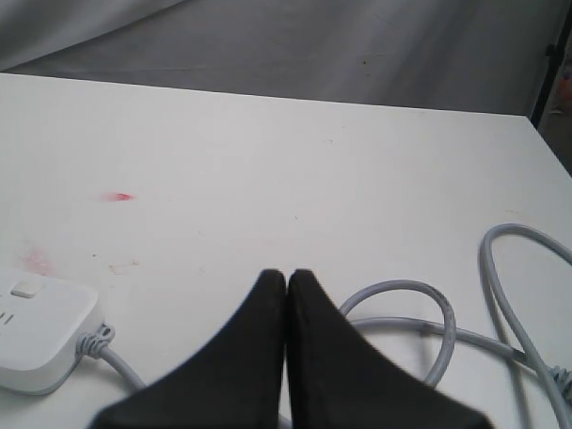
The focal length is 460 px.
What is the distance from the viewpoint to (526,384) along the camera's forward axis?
31.5cm

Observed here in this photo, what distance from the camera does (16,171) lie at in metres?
0.487

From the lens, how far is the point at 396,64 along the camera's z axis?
1.196 metres

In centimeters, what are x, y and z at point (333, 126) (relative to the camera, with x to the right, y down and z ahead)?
(6.4, -11.9, 62.1)

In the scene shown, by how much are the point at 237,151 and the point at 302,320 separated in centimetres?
47.5

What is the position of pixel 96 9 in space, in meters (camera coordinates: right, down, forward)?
(-0.475, -0.514, 1.150)

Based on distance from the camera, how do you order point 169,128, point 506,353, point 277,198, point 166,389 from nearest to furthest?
point 166,389, point 506,353, point 277,198, point 169,128

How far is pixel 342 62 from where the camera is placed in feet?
3.960

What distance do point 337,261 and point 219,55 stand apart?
94.9 centimetres

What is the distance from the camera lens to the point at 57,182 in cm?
47.6

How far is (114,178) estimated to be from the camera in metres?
0.489

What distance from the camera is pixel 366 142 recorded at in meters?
0.588

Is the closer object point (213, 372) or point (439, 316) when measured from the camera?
point (213, 372)

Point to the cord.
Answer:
(424,325)

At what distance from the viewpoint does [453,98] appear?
123.4 cm

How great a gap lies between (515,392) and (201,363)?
30.0 centimetres

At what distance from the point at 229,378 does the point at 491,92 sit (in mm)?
1316

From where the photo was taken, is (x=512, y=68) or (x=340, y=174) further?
(x=512, y=68)
